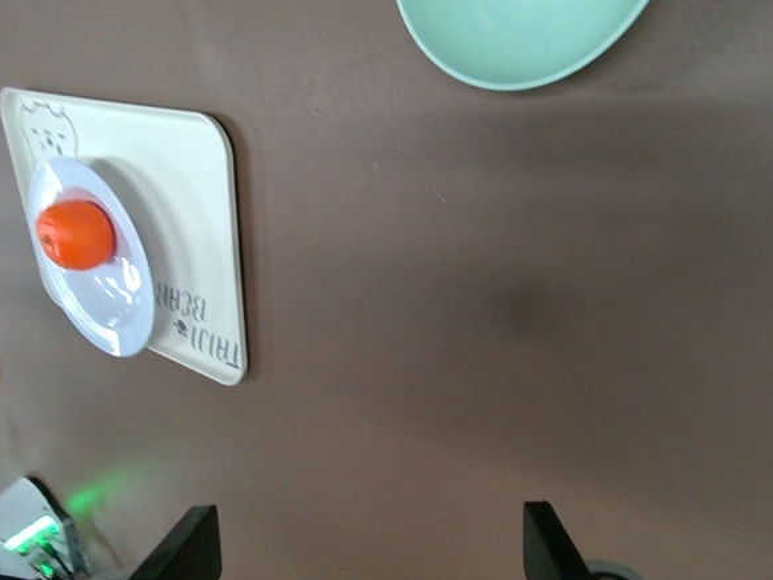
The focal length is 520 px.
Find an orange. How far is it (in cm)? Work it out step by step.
Position in the image: (76, 236)
Endpoints: (41, 247), (109, 224)
Size in the image = sqrt((109 - 41)**2 + (247 - 224)**2) = 72 px
True size ~ 7.3 cm
Distance from the camera = focal length * true size / size in the image = 520 * 7.3 / 72 = 52.7 cm
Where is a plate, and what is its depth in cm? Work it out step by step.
Position in the image: (108, 299)
Endpoints: (51, 158), (131, 354)
Size in the image = sqrt((131 - 51)**2 + (354 - 158)**2) = 212 px
True size ~ 23.6 cm
Distance from the camera = focal length * true size / size in the image = 520 * 23.6 / 212 = 57.9 cm
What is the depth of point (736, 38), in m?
0.242
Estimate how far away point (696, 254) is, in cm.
28.0
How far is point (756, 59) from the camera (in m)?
0.240
